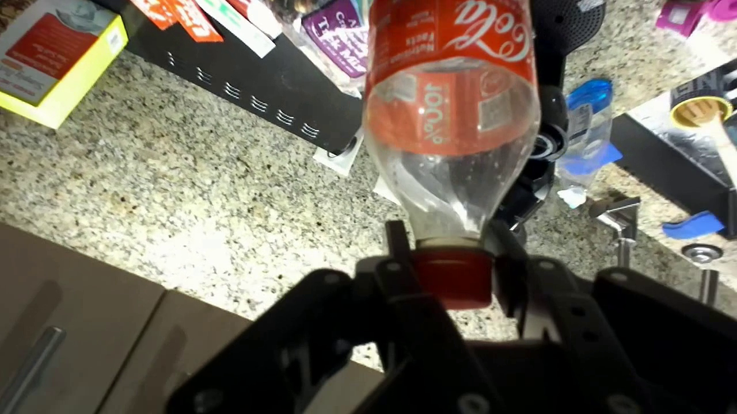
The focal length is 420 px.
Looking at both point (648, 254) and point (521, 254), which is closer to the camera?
point (521, 254)

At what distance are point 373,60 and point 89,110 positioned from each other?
2.030ft

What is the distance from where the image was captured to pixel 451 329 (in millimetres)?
92

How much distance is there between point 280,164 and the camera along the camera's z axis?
2.375 feet

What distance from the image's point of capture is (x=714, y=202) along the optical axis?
96.2 cm

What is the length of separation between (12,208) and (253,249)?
12.26 inches

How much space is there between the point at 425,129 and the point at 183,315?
0.912 feet

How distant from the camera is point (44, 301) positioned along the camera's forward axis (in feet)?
1.007

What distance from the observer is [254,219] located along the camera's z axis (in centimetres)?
68.0

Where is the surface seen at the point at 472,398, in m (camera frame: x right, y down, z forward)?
(0.017, 0.032, 0.070)

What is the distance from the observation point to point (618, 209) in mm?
967

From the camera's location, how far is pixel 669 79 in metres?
0.697

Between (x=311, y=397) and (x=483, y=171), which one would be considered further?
(x=483, y=171)

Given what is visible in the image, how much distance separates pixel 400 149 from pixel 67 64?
20.26 inches

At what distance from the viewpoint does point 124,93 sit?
646 mm

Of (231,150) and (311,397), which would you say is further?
(231,150)

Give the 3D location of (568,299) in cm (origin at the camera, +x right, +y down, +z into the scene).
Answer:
(4.8, 2.2, 10.3)
